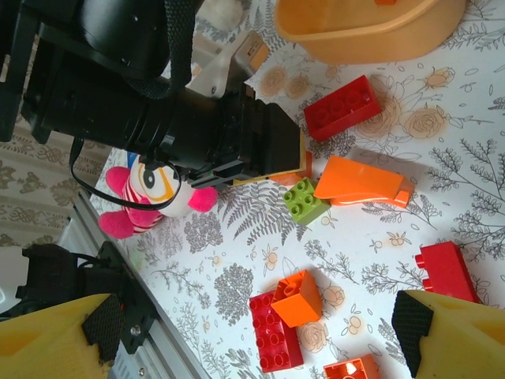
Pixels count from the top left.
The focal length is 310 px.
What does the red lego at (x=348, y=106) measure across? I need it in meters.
0.035 m

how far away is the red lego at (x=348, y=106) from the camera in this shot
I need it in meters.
0.276 m

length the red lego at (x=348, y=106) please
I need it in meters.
0.063 m

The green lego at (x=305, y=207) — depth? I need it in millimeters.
277 mm

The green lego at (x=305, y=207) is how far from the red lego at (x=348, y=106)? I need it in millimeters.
98 mm

